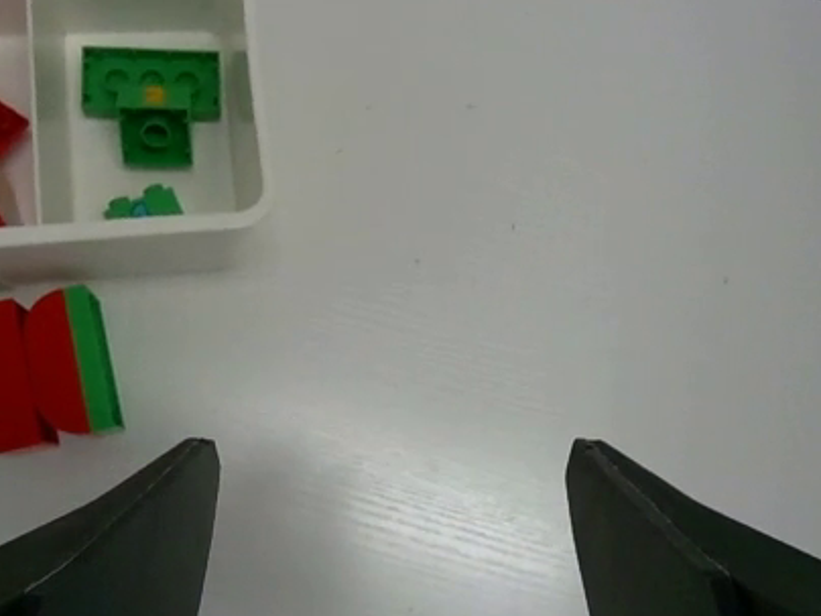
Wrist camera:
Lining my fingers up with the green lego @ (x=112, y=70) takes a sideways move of 13.2 cm left.
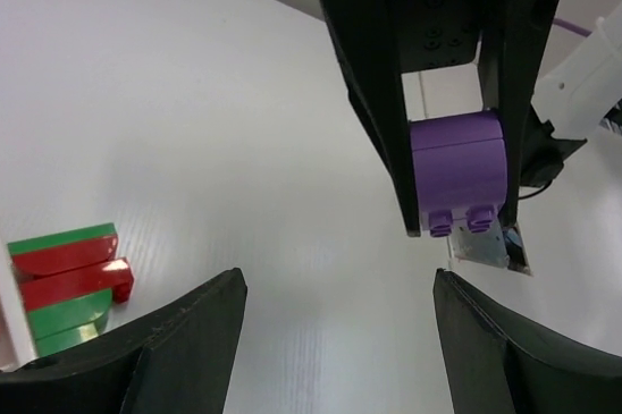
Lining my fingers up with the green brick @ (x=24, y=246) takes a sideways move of 21.0 cm left.
